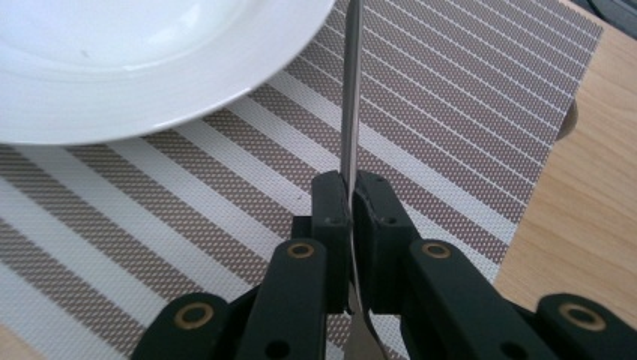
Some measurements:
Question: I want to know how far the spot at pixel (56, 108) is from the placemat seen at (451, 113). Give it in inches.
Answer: 6.7 in

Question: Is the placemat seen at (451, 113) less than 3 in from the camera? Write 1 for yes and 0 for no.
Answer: 0

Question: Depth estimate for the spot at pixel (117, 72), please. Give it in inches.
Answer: 5.3 in

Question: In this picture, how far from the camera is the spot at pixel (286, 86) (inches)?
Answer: 6.3 in

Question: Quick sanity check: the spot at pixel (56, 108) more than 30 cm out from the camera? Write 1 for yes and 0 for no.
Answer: 0

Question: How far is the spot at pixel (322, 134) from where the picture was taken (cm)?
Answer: 15.6 cm

